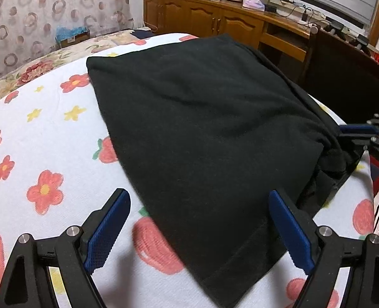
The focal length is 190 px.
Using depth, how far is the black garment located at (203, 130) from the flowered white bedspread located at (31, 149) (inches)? It comes to 7.6 in.
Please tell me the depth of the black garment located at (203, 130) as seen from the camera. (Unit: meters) I'd say 0.174 m.
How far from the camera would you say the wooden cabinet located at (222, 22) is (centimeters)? About 108.8 cm from the camera.
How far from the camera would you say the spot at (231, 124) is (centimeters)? Maybe 17.5 cm.
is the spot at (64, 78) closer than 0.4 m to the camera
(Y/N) Y.
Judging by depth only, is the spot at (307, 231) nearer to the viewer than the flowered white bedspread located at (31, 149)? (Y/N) Y.
